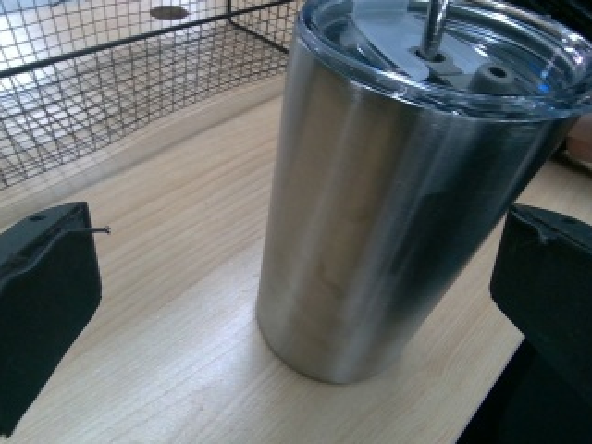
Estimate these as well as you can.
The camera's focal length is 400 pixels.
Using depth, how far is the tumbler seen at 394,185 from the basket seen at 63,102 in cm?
About 34.5 centimeters, straight-line.
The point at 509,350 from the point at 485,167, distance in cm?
It comes to 17.5 centimeters.
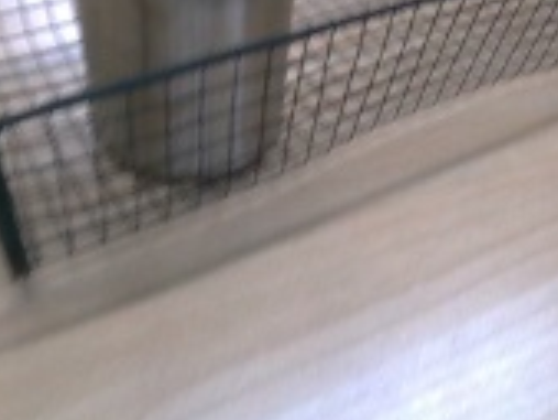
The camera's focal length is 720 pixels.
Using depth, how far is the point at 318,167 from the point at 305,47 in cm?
About 9.6 centimeters, straight-line.
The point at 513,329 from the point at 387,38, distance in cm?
It comes to 18.2 centimeters.
